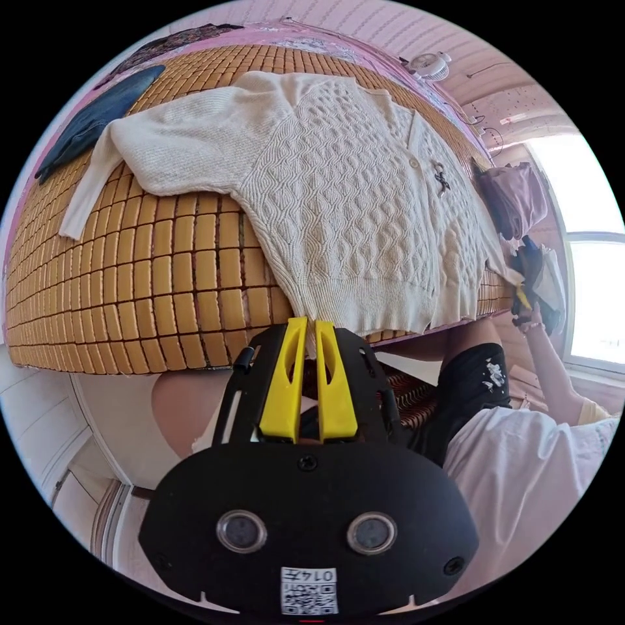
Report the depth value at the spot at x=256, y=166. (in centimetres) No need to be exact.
16
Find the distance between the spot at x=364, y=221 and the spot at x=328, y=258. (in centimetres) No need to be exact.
8
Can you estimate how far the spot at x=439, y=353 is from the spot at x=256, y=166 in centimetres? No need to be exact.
65
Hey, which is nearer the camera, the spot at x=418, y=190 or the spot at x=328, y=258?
spot at x=328, y=258
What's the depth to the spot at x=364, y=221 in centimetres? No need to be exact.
21
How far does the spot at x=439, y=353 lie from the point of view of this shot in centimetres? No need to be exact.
50
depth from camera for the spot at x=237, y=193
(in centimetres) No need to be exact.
16
